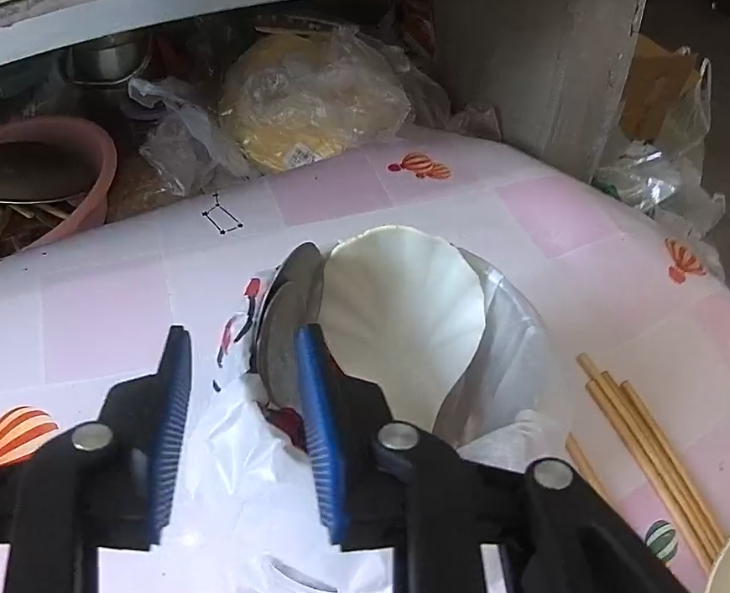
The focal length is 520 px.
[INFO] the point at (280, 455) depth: 13 centimeters
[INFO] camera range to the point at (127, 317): 34 centimeters
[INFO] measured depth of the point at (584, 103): 52 centimeters
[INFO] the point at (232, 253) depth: 38 centimeters
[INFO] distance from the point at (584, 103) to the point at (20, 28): 55 centimeters
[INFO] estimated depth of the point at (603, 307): 39 centimeters
